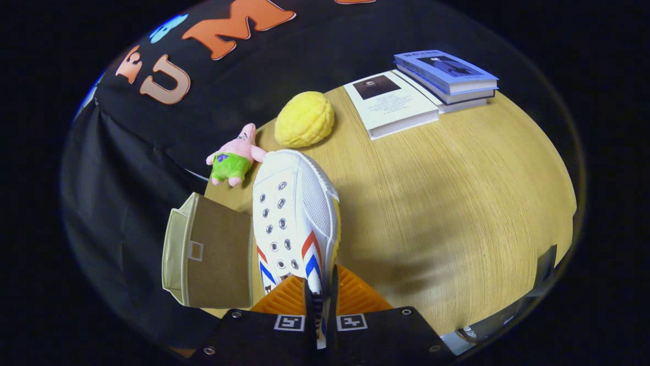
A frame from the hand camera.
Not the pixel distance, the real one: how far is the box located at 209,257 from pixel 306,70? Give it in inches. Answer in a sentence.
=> The real-world distance between the box located at 209,257 and pixel 306,70 is approximately 29.8 inches.
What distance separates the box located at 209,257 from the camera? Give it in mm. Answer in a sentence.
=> The distance between the lens and the box located at 209,257 is 290 millimeters.
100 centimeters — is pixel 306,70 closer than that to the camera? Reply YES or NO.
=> YES
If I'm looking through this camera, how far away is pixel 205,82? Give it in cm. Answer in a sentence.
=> The distance from the camera to pixel 205,82 is 52.9 centimeters.
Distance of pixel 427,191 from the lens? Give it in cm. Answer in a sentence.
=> Pixel 427,191 has a depth from the camera of 26.7 centimeters.
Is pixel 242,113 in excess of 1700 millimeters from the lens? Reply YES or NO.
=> NO
